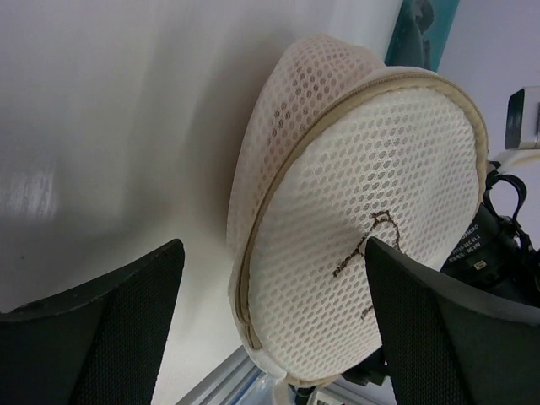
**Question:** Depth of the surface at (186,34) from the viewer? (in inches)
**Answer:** It's 5 inches away.

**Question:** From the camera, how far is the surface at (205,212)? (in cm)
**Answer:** Somewhere near 19 centimetres.

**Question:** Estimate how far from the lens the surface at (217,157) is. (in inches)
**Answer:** I'd estimate 7 inches.

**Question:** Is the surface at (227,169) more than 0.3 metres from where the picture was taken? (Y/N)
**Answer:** N

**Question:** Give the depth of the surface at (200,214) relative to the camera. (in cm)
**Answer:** 19 centimetres or so.

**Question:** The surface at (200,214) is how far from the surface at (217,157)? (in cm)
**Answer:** It's about 3 centimetres.

